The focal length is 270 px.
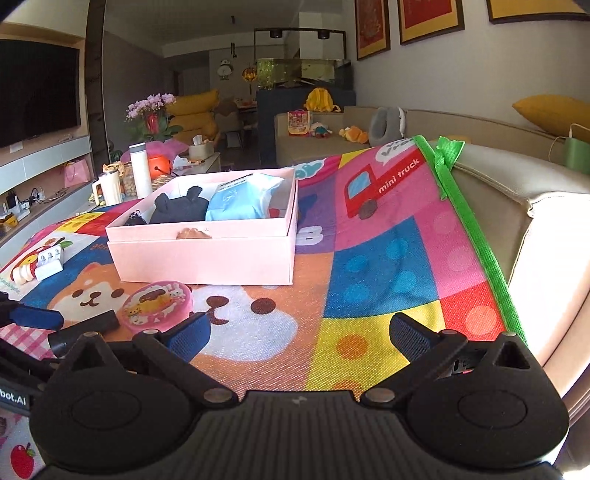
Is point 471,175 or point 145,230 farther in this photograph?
point 145,230

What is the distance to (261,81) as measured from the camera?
2475 mm

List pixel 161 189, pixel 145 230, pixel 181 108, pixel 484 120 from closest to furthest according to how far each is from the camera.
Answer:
pixel 145 230 → pixel 161 189 → pixel 484 120 → pixel 181 108

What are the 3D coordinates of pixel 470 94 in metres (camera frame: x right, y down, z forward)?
(0.831, -0.745, 0.980)

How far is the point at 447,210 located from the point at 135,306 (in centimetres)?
26.2

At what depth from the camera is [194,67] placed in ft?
15.706

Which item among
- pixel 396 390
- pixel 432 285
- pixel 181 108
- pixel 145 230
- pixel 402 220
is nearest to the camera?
pixel 396 390

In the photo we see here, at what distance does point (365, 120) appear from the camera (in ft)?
5.928

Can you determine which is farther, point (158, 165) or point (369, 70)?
point (369, 70)

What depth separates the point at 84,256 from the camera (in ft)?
1.042

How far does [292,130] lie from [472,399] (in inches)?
91.83

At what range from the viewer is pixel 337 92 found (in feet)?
7.786

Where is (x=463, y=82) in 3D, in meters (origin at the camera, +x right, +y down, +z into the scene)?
(0.827, -0.835, 1.009)

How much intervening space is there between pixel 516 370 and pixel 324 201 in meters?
0.353

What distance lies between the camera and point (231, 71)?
492.7 centimetres

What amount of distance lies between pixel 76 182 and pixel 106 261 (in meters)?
2.823

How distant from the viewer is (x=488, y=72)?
2.697 feet

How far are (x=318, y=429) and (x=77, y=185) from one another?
314.3 cm

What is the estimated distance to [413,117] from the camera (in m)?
1.216

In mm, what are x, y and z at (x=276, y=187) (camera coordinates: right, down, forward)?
(-28, -78, 345)

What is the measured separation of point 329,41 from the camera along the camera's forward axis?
2.519 m

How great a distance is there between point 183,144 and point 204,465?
5.346 ft

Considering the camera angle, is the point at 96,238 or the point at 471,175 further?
the point at 96,238
